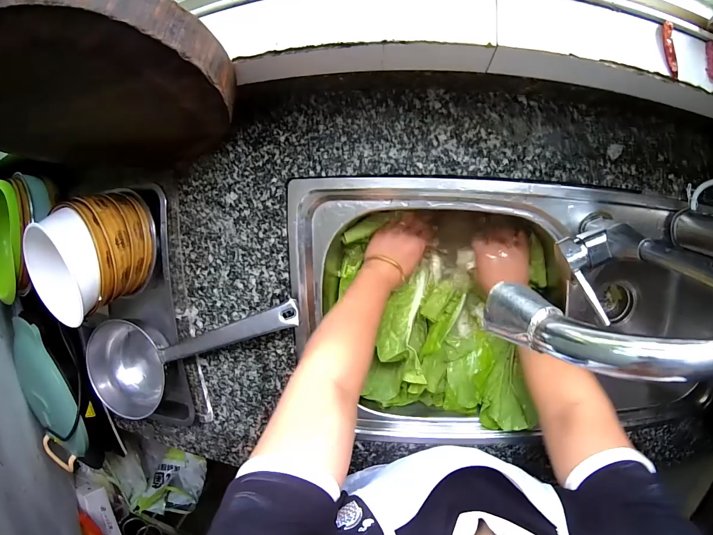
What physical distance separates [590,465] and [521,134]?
36.9cm

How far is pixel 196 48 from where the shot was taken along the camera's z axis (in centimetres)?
22.6

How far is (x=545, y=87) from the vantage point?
0.326m

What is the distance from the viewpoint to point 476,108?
1.258 ft

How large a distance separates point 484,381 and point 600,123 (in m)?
0.397

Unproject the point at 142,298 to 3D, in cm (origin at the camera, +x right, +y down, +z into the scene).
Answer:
(-38.8, 5.1, 57.1)

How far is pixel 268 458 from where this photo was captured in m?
0.268

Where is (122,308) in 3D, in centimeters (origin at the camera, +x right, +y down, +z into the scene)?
(-44.3, 7.1, 57.6)

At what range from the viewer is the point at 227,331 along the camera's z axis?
46.2 centimetres

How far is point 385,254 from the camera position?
1.706 ft

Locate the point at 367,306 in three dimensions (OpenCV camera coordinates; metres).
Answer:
(0.013, 0.047, 0.445)

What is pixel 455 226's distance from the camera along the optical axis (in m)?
0.542

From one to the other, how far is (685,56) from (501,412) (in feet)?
1.649

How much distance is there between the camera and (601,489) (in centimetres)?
21.4

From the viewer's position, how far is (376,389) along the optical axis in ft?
1.697
